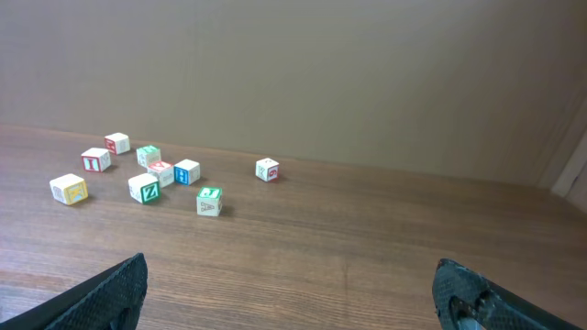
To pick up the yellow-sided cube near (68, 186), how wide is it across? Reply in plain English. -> I'd estimate 4.6 centimeters.
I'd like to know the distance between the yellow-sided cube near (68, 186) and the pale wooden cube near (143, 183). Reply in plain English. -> ~9.5 centimeters
